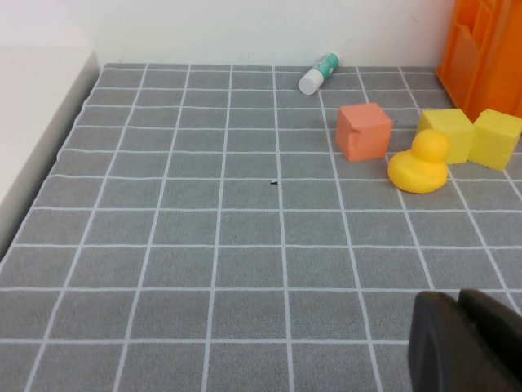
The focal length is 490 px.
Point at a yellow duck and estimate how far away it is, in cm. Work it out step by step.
Pixel: (418, 171)
Edges: (415, 193), (420, 132)
Size in pixels = sqrt((420 - 415)^2 + (193 - 132)^2) = 61 px
Real size: about 5.4 cm
Depth = focal length * real size / size in pixels = 490 * 5.4 / 61 = 43.4 cm
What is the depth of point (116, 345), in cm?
31.1
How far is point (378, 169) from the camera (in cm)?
45.5
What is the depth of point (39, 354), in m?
0.31
